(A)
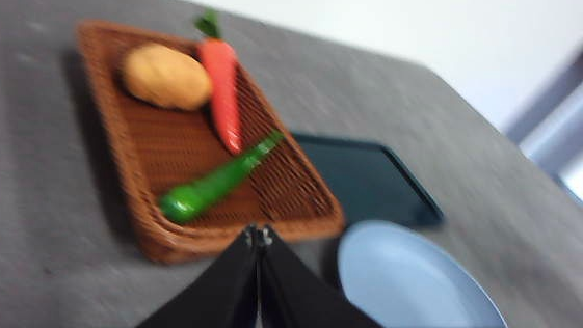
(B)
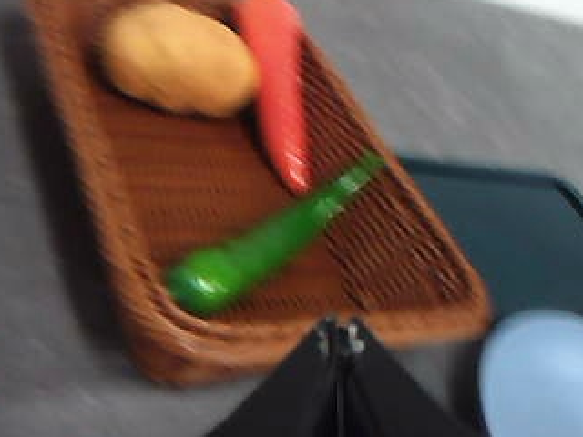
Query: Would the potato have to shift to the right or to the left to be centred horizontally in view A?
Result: right
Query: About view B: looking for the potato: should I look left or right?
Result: left
